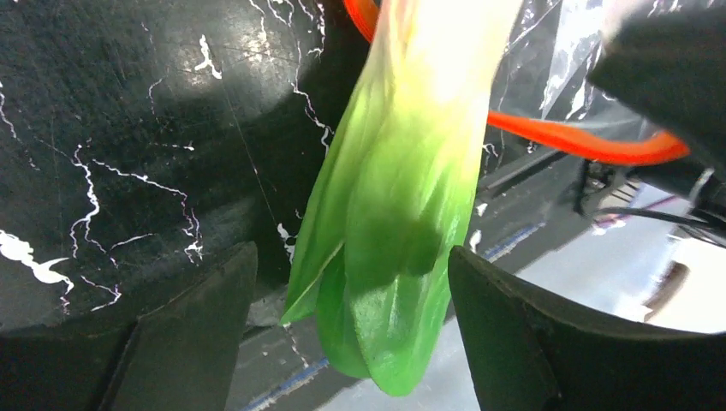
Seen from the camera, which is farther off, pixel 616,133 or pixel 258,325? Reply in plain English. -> Comparing pixel 616,133 with pixel 258,325, the object at greater depth is pixel 616,133.
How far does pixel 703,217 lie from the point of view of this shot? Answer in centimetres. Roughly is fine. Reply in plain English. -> Seen from the camera, pixel 703,217 lies at a depth of 32 centimetres.
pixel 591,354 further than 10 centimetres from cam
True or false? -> False.
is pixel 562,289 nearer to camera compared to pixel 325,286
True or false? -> False.
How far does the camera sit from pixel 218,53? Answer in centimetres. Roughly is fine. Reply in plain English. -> The depth of pixel 218,53 is 14 centimetres.
